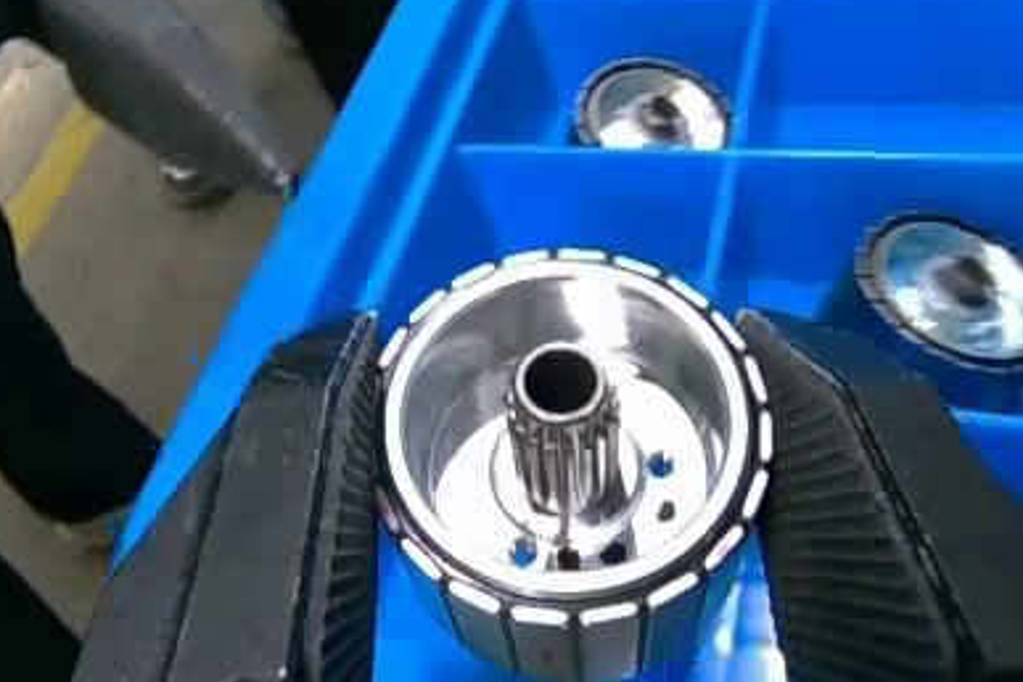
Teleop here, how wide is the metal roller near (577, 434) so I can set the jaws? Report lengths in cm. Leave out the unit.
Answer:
3.2
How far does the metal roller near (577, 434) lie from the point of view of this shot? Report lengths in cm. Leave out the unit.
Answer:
8.4
